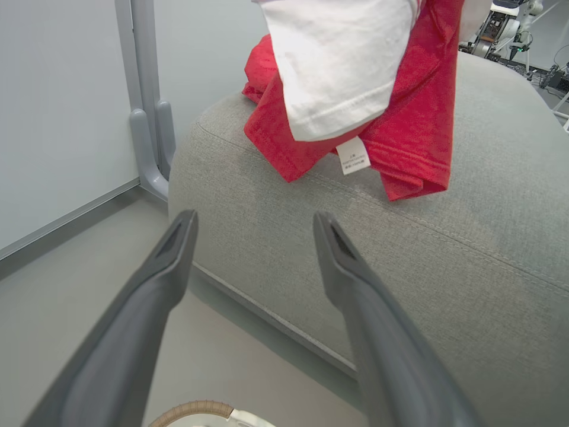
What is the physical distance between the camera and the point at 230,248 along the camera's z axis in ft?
1.30

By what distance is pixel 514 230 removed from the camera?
0.941ft

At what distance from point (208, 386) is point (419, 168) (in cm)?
42.7

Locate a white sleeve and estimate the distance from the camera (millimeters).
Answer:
(336, 71), 230 millimeters

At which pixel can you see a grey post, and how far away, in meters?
[146,89], 0.586 meters

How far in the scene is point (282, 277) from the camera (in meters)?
0.37

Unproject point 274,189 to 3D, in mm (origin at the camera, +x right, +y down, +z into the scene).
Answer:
(-12, -28, 338)

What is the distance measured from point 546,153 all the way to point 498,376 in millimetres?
286

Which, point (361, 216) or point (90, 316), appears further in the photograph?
point (90, 316)

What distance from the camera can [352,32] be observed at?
22.3 cm

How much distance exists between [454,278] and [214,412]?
281 mm

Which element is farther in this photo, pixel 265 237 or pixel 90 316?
pixel 90 316

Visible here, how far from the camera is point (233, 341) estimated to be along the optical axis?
498 mm

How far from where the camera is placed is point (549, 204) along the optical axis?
311 mm

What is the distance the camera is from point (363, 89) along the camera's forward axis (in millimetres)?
235

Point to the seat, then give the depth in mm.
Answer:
(460,249), 286 mm

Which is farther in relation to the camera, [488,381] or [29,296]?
[29,296]

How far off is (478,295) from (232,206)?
0.893 feet

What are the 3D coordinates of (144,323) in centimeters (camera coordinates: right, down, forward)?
(-3.5, 2.8, 6.7)

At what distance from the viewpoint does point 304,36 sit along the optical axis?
0.23m
